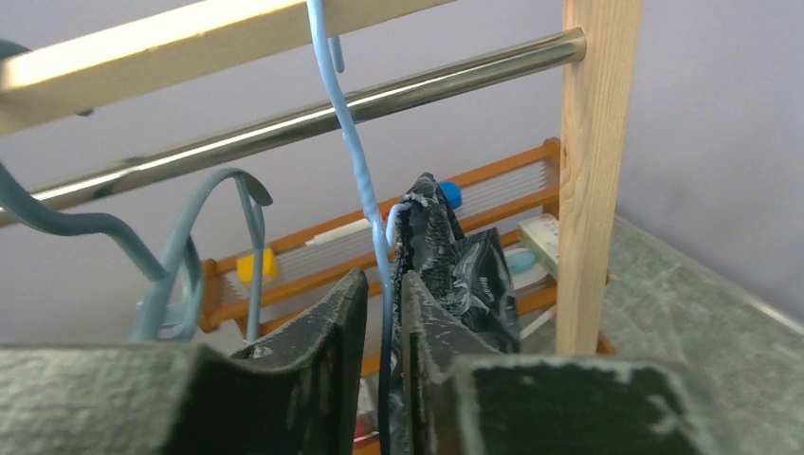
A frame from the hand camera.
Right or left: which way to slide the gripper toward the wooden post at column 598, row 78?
Right
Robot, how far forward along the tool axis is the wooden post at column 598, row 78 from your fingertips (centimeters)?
3.6 cm
